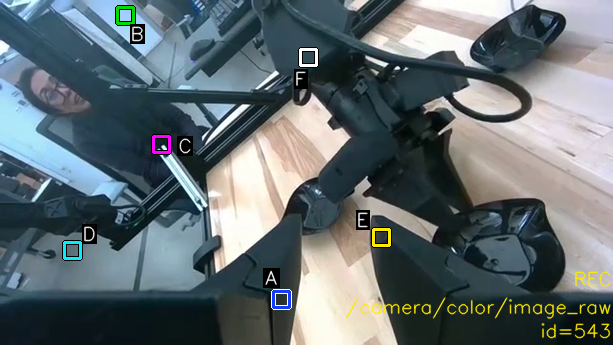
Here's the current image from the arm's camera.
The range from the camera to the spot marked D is 2998 millimeters.
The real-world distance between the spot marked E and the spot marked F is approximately 178 millimeters.
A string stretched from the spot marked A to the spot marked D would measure 3769 millimeters.
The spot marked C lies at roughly 609 millimeters from the camera.
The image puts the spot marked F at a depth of 234 millimeters.
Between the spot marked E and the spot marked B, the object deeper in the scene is the spot marked B.
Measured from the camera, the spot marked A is 70 millimeters away.
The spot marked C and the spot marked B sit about 4120 millimeters from each other.
